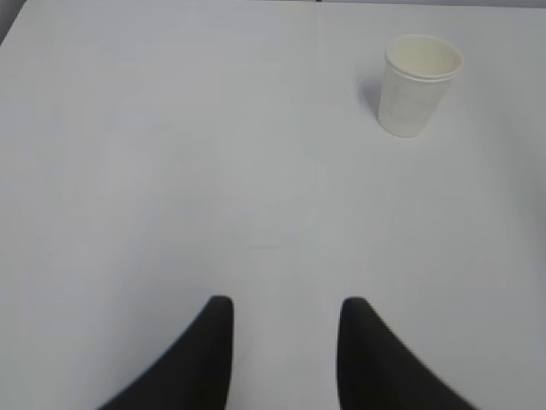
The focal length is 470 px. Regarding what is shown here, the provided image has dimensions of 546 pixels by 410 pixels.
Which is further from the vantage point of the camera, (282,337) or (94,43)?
(94,43)

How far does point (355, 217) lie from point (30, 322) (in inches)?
10.85

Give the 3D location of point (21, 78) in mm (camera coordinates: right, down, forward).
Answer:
(-281, -141, 532)

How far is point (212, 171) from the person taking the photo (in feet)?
1.50

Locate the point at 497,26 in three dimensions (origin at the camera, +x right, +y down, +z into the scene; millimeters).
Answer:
(310, -246, 642)

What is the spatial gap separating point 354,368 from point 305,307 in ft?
0.90

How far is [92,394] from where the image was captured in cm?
32.4

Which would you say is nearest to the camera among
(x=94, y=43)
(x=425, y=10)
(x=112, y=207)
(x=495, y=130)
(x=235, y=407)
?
(x=235, y=407)

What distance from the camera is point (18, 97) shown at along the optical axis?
51.1 cm

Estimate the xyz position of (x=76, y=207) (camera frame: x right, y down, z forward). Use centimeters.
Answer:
(-17.4, 0.2, 42.3)

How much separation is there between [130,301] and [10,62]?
0.36m

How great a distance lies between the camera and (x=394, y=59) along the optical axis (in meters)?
0.47

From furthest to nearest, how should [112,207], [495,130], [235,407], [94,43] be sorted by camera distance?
[94,43] > [495,130] > [112,207] > [235,407]

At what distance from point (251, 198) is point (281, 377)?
0.17 metres

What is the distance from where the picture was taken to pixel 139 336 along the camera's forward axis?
0.35 meters

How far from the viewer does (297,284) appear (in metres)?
0.38

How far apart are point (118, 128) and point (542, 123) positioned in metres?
0.46

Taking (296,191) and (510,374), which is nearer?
(510,374)

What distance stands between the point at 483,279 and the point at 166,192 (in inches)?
11.33

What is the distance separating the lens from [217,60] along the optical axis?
56.9 centimetres

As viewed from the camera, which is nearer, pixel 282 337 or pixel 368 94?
pixel 282 337

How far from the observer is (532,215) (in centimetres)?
43.4

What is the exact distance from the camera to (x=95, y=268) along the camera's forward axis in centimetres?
38.5
